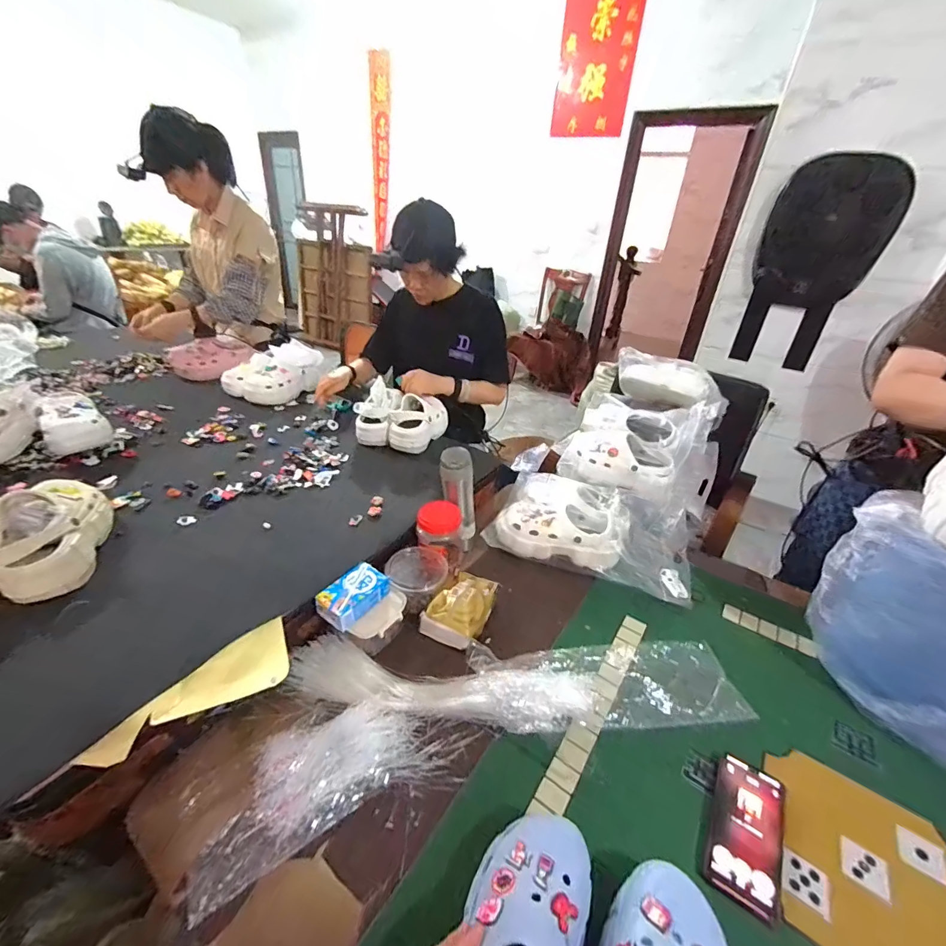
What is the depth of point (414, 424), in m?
1.10
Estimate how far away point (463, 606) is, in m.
0.74
